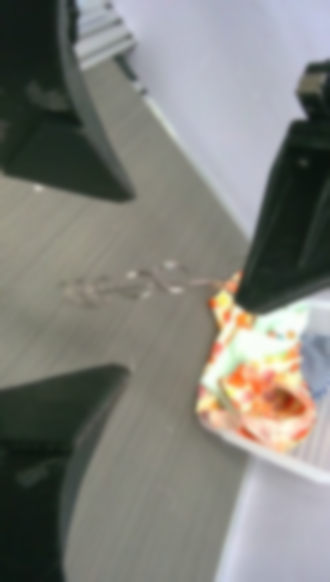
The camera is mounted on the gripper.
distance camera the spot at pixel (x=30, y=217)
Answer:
0.401 m
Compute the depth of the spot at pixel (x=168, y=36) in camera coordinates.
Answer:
0.572 m
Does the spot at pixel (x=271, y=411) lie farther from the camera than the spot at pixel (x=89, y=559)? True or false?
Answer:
True
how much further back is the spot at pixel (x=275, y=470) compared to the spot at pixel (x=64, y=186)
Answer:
0.436 m
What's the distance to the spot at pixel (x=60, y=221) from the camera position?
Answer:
0.427 m
